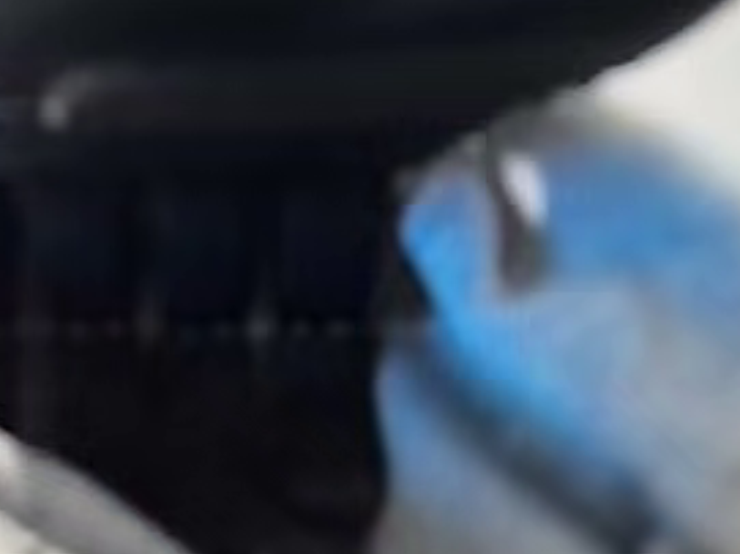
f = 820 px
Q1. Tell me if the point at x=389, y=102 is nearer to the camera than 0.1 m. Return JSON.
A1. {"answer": true}

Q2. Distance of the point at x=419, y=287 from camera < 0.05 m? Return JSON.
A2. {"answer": false}

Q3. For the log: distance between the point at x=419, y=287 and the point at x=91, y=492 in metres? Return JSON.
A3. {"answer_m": 0.045}

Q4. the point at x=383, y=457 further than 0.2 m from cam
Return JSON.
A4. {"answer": false}

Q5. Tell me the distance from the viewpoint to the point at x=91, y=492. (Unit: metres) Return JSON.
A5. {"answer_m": 0.081}

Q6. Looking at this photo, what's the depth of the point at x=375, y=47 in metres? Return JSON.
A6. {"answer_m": 0.062}

